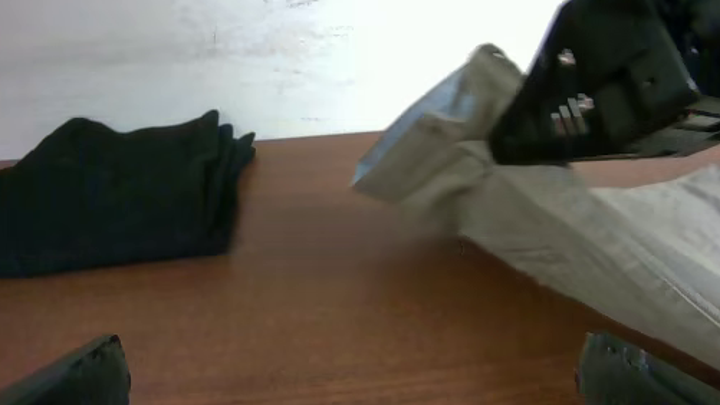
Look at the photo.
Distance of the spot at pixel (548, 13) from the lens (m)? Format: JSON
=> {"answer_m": 0.558}
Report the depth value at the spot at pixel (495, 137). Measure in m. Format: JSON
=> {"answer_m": 0.250}
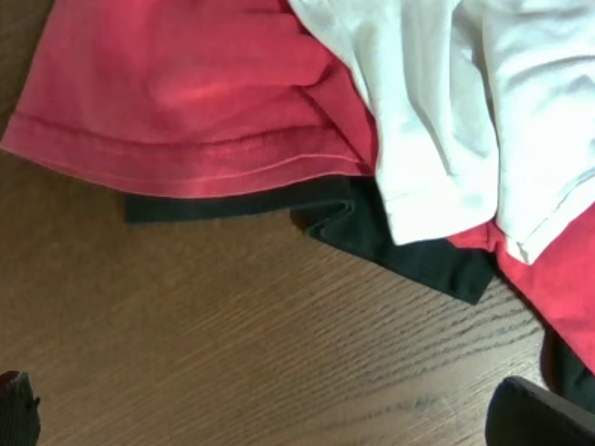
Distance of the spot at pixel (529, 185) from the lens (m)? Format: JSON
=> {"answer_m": 0.187}
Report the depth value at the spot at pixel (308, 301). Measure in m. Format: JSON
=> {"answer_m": 0.209}
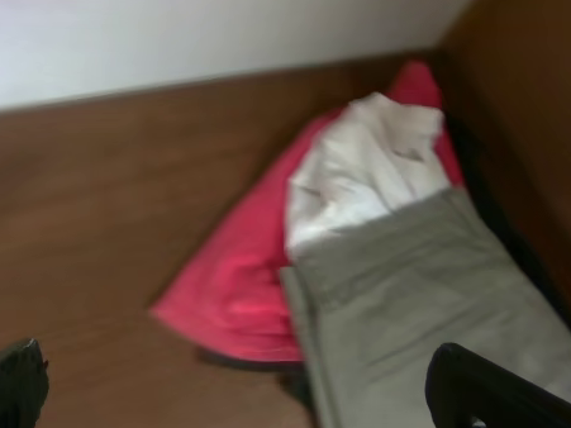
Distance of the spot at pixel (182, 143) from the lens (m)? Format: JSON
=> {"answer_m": 0.420}
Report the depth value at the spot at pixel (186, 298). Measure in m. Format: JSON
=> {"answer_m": 0.351}
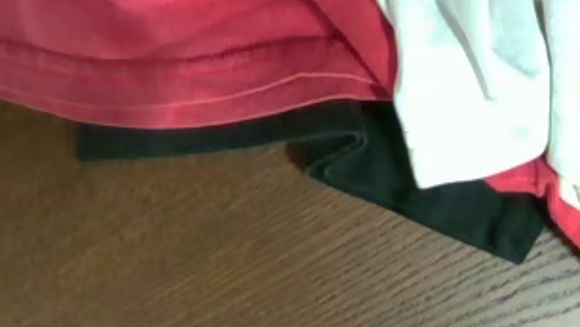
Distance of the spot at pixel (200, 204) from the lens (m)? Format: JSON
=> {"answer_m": 0.205}
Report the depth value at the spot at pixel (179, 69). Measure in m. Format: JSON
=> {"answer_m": 0.196}
